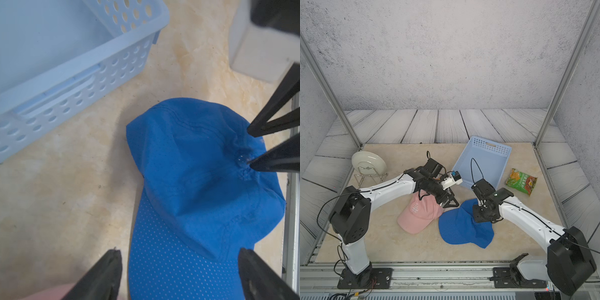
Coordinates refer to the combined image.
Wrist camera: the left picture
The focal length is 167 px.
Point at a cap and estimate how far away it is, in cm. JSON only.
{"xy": [189, 168], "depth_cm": 15.8}
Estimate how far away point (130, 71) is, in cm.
19.1
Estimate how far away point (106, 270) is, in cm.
7.5
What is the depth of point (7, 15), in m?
0.174
